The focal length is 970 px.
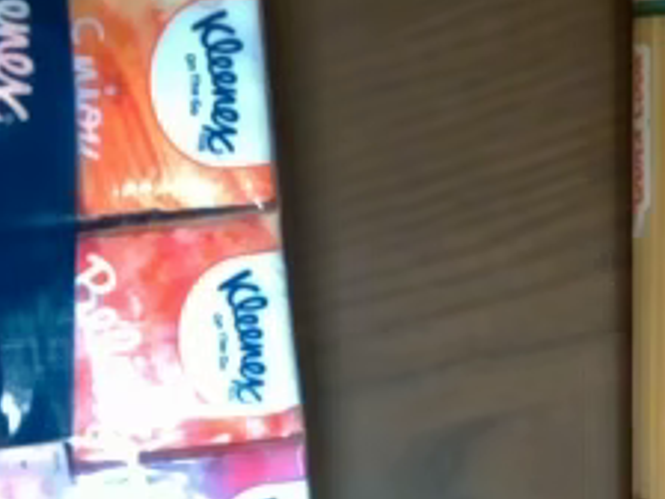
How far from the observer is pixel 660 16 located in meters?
0.247

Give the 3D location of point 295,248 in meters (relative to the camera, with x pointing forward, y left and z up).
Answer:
(0.267, 0.011, 0.001)

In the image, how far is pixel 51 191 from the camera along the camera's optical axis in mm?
202

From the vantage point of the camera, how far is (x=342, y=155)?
0.264 metres

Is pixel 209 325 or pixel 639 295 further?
pixel 639 295

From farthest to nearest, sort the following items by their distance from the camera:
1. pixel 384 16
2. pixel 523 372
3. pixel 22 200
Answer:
pixel 523 372 → pixel 384 16 → pixel 22 200

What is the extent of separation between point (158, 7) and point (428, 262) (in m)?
0.110

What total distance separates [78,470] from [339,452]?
0.088m

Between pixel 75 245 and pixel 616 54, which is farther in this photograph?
pixel 616 54

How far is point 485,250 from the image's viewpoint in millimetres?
273

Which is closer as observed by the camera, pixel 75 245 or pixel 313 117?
pixel 75 245

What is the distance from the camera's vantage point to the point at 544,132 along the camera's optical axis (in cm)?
27.0

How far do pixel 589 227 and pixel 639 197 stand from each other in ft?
0.061

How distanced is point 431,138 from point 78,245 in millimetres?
106

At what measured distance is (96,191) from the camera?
0.203 m

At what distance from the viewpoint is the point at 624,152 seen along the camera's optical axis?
0.897ft

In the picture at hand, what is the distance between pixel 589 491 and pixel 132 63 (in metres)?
0.179

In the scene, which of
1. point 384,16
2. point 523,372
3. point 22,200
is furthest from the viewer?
point 523,372

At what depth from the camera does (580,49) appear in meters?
0.268

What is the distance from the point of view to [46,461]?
211 millimetres

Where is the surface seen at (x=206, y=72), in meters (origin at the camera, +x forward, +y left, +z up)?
(0.201, 0.027, 0.038)

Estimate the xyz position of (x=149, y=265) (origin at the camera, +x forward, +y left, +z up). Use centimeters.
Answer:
(20.6, 4.0, -0.3)

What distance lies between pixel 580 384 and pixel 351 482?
0.069m
